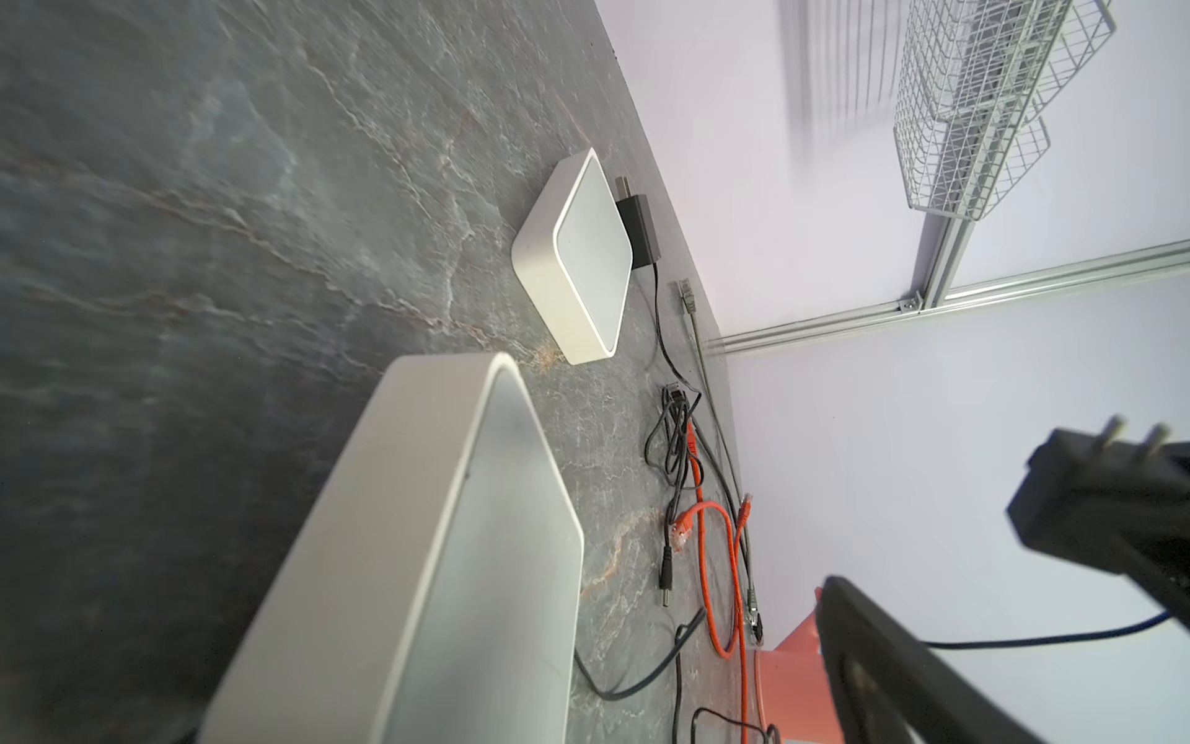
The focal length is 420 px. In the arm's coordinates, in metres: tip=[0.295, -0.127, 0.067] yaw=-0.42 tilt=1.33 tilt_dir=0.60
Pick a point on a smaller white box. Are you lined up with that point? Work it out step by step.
Smaller white box: pixel (572, 249)
Spot straight below the gripper: (418, 611)
Gap right in the picture ≈ 0.028 m
Gap up in the picture ≈ 0.136 m
Picture right, in the arm's axes = (cos(yaw), sin(yaw)) = (cos(-0.42), sin(-0.42)) = (0.913, -0.408)
Picture up, in the arm's axes = (-sin(yaw), cos(yaw)) = (0.408, 0.913)
Move = gap right × picture right + gap up × picture up = 0.028 × (0.913, -0.408) + 0.136 × (0.408, 0.913) = (0.081, 0.113) m
Goal = tip + move = (0.295, -0.127) + (0.081, 0.113) = (0.376, -0.014) m
Distance to move = √(0.081² + 0.113²) = 0.139 m
Lined up (within 0.02 m)? 0.139 ≥ 0.02, so no
